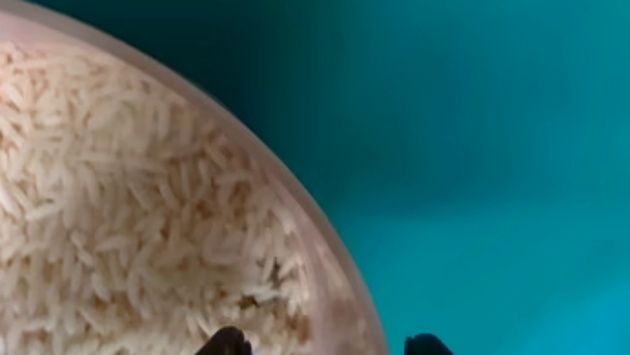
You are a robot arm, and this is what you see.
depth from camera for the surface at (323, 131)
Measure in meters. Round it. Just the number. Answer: 0.12
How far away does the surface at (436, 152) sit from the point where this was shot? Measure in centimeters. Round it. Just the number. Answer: 12
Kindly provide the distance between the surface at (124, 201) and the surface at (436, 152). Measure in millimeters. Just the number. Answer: 61
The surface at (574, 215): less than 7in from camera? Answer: yes
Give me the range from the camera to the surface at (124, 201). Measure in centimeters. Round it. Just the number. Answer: 11
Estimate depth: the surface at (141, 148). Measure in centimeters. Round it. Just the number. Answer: 11
